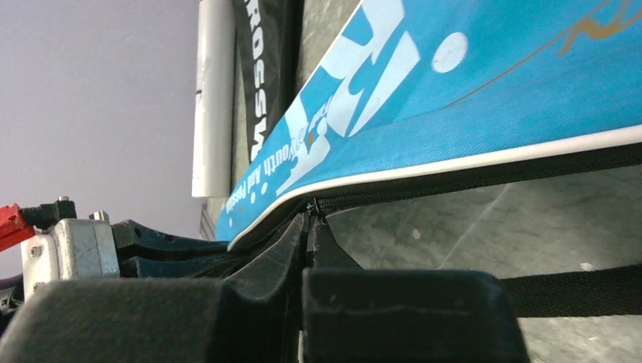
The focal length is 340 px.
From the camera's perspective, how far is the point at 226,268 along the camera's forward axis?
0.971ft

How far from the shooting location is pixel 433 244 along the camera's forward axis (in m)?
0.21

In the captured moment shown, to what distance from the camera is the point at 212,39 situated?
581mm

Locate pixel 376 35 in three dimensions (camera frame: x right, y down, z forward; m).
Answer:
(0.036, -0.095, 0.218)

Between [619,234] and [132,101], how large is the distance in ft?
2.50

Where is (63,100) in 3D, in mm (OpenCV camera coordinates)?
(-479, -151, 624)

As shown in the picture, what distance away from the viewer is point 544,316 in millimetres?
154

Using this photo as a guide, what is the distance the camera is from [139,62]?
66.3 centimetres

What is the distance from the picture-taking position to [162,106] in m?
0.70

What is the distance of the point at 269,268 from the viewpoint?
0.09 m

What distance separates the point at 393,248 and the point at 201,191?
42.3 centimetres

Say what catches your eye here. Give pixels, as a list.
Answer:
- zipper [472,177]

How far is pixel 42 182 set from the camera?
64.4 cm

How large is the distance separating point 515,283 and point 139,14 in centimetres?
75.0

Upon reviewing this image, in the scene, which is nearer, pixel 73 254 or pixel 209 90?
pixel 73 254

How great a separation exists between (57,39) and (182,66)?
0.680ft

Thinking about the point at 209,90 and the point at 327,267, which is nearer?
the point at 327,267

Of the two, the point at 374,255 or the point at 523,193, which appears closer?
the point at 523,193
